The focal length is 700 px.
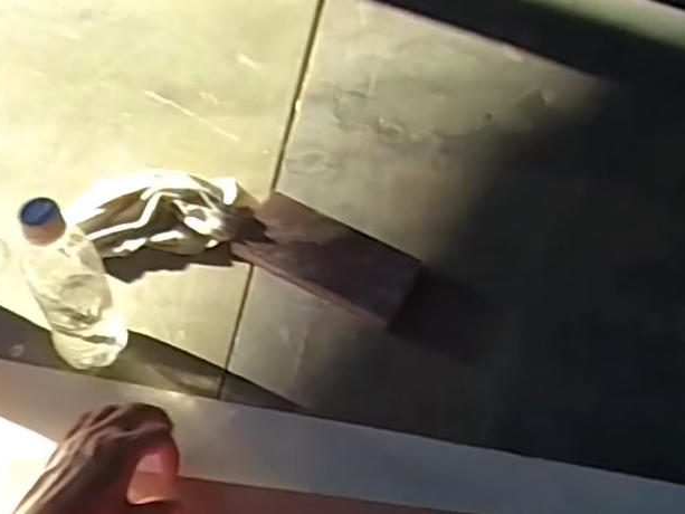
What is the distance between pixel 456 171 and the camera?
79.7 cm

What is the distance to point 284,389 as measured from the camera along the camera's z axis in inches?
24.87

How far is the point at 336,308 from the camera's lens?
2.232 ft

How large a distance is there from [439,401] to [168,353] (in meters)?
0.257

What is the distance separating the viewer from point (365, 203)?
0.756 meters

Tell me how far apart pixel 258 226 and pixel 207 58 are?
277mm

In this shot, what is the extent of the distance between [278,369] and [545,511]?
257 millimetres

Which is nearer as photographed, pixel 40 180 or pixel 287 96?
pixel 40 180

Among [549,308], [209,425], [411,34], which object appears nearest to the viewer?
[209,425]

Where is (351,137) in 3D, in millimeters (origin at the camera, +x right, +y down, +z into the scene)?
(10, -137, 805)

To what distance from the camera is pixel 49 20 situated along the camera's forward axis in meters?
0.880

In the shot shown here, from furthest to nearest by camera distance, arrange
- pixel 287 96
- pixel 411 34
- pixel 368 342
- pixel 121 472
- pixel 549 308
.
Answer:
1. pixel 411 34
2. pixel 287 96
3. pixel 549 308
4. pixel 368 342
5. pixel 121 472

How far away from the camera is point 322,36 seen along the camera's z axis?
0.905 meters

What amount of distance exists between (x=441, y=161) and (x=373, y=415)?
31.9 cm

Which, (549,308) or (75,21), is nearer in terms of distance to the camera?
(549,308)

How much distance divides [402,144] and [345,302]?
231 millimetres

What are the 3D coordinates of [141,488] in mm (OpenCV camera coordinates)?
(-156, 180, 536)

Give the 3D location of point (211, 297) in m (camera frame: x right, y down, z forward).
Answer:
(-0.128, 0.040, 0.681)

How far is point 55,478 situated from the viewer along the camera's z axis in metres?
0.463

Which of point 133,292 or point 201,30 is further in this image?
point 201,30

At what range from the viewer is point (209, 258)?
70.1 centimetres

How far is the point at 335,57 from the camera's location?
34.61 inches

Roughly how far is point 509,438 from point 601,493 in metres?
0.102
